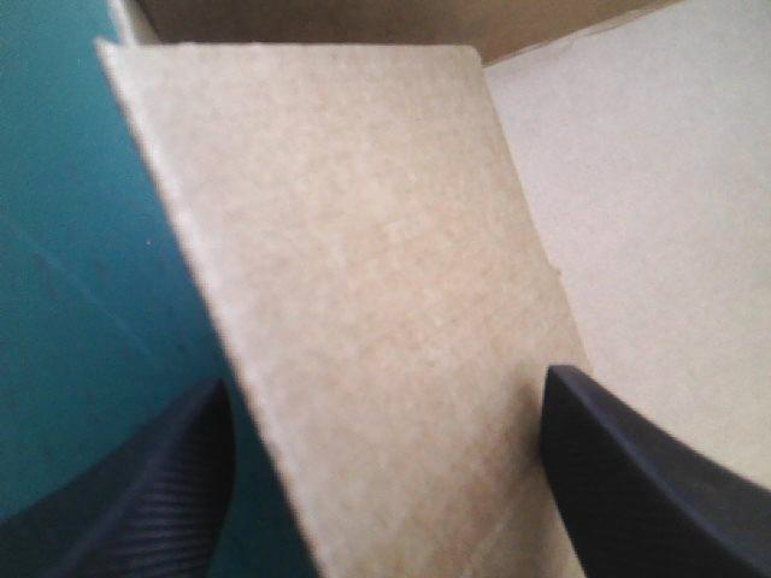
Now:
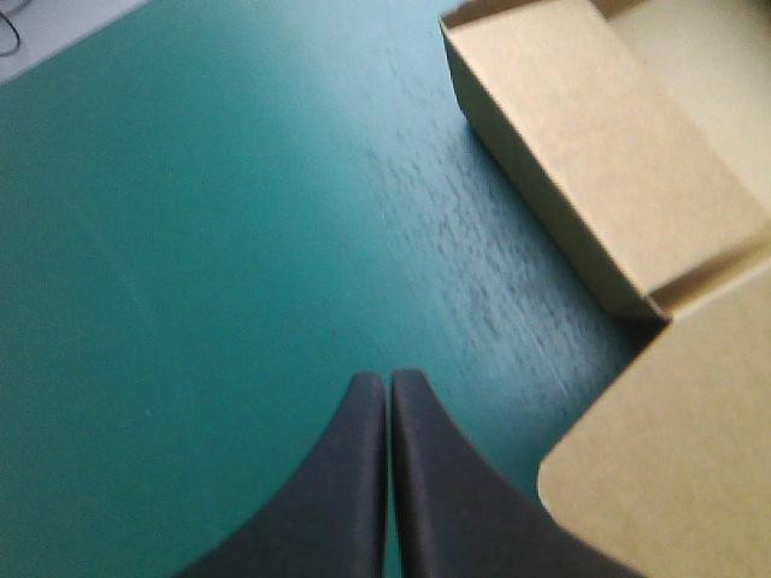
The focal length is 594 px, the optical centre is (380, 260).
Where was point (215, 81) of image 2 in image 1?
out of view
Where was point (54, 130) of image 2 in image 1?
out of view
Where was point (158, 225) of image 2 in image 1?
out of view
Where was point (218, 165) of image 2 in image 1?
out of view
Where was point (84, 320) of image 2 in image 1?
out of view
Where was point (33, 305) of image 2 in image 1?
out of view
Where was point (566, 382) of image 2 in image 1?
out of view
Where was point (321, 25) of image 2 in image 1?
out of view
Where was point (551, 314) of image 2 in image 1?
out of view
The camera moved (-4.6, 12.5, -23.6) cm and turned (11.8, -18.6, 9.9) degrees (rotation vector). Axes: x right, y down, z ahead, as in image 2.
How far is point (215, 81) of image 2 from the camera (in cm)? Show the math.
In image 1: out of view, so can't triangulate
Estimated depth ≈ 50.9 cm
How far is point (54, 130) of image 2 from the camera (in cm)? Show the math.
In image 1: out of view, so can't triangulate
Estimated depth ≈ 54.1 cm
